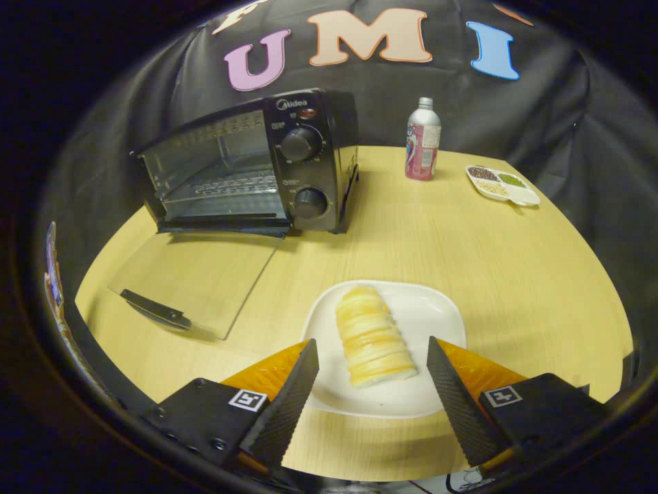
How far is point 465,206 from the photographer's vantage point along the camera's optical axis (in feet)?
1.053

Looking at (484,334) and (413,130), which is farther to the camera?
(413,130)

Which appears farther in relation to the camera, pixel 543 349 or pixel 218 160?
pixel 218 160

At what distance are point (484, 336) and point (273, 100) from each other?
0.330m

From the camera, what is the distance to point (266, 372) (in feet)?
0.325

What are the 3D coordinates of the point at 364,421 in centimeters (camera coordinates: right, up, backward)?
(1.8, -16.2, -12.7)

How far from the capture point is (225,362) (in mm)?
187

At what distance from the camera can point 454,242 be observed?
0.856 ft

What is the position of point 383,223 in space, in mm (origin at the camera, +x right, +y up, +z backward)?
(76, 39, -311)

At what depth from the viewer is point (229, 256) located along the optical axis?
0.994 ft

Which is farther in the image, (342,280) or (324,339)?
(342,280)

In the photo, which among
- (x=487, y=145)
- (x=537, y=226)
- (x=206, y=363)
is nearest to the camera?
(x=206, y=363)

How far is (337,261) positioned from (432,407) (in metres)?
0.206

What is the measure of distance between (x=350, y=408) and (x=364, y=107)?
0.763m

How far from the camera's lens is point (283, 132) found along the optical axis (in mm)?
193

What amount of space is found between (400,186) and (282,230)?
243 millimetres

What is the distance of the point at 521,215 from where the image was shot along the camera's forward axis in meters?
0.285

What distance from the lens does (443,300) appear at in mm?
190

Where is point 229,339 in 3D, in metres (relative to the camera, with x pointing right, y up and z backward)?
(-0.114, -0.110, -0.206)

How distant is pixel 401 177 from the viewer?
0.425m

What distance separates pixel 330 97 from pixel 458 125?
1.861ft

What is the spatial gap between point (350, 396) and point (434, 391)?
70 millimetres

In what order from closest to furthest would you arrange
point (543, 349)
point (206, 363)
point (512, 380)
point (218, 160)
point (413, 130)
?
point (512, 380), point (543, 349), point (206, 363), point (413, 130), point (218, 160)
